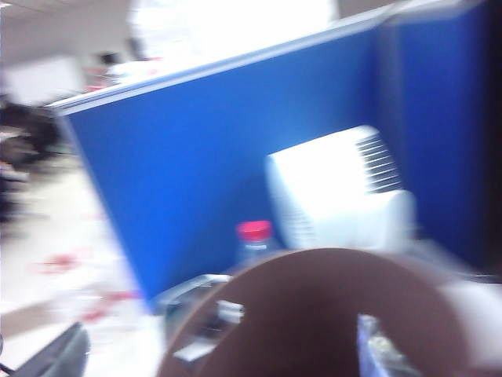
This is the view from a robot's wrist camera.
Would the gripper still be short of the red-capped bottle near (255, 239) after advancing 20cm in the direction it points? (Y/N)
Y
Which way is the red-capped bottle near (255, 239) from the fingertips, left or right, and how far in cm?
right 0.1cm
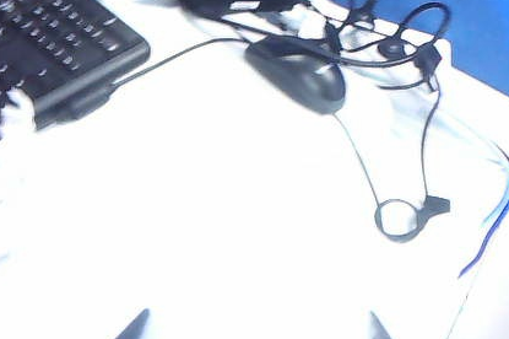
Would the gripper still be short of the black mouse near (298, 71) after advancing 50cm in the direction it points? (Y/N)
N
